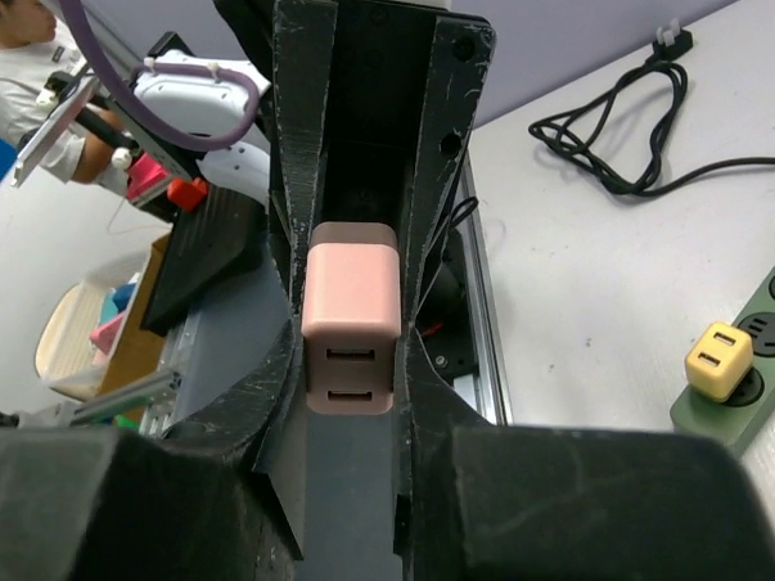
If a vertical line through the gripper splits the frame and I delete the piece holding the green power strip, is it the right or left piece that gets deleted?
(1) left
(2) right
2
Viewing the camera frame through a mirror by mistake, on which side of the gripper would the yellow plug seem to be, left or right?
(1) left
(2) right
1
